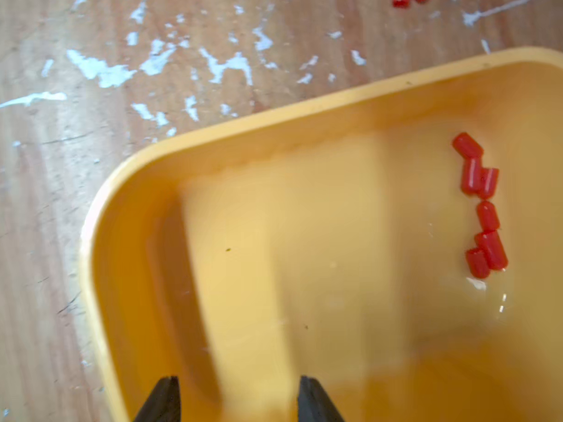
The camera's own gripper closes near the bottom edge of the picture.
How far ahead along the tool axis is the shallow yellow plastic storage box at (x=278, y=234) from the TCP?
About 11.0 cm, forward only.
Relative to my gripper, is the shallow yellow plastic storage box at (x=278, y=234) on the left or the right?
The shallow yellow plastic storage box at (x=278, y=234)? right.
